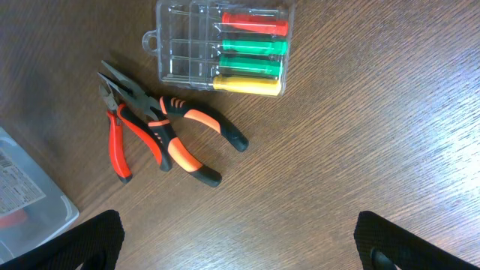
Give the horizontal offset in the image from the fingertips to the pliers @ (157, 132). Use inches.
3.1in left.

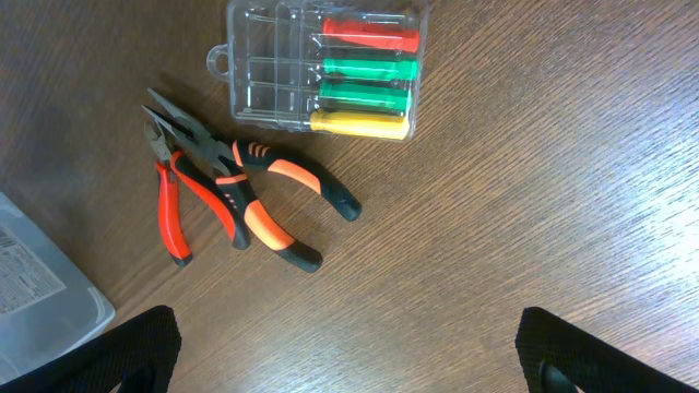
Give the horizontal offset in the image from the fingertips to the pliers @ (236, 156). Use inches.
2.8in left.

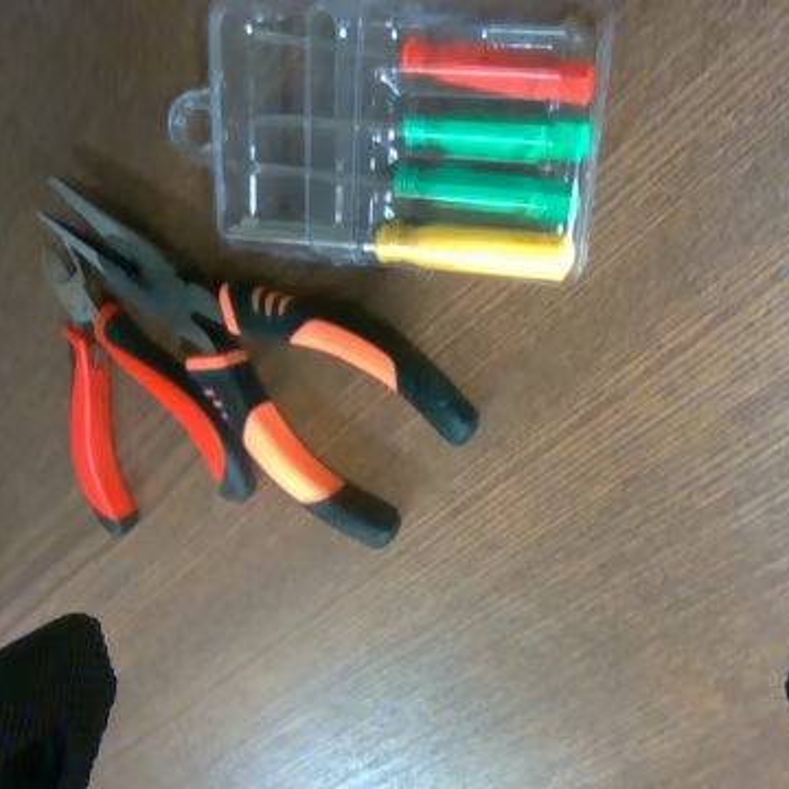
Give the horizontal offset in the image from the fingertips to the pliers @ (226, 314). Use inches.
2.8in left.

